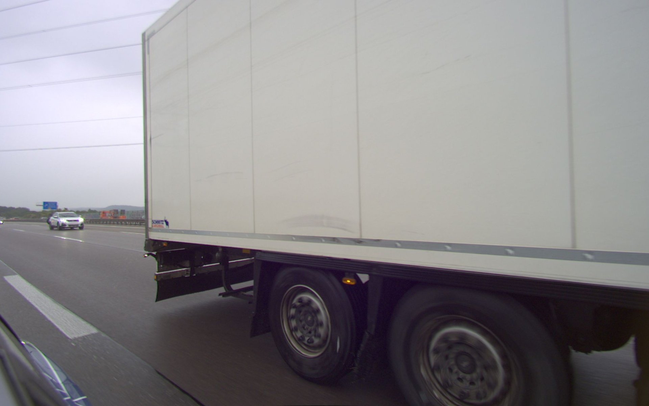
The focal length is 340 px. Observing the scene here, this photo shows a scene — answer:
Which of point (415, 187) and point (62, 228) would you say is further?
point (62, 228)

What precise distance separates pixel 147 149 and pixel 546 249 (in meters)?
4.70

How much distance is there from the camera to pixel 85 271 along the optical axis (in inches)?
352

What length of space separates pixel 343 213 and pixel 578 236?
1.36 m

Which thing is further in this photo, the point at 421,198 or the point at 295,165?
the point at 295,165

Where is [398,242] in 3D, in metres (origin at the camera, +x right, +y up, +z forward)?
(0.49, -0.25, 2.09)

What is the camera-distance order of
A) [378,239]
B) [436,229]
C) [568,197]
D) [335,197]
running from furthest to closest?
[335,197]
[378,239]
[436,229]
[568,197]

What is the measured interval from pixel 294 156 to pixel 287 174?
20cm

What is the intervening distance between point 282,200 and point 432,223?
1.29 metres

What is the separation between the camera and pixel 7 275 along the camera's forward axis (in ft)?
28.7

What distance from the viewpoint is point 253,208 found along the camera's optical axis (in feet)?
10.4

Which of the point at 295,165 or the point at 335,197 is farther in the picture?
the point at 295,165

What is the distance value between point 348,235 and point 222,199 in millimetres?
1642

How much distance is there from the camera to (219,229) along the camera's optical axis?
3.50m

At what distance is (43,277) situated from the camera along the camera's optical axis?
827cm

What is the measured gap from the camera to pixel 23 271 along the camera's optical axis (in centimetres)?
940

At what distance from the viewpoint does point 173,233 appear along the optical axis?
4.00 m

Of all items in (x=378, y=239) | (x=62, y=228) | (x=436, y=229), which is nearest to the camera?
(x=436, y=229)

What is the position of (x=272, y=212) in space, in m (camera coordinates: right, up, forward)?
(-0.41, -0.09, 2.97)

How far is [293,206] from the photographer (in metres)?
2.82

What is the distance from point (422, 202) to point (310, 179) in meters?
0.97

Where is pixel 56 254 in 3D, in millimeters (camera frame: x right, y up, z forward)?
(-10424, -2033, 13380)

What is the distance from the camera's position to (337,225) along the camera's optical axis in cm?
251
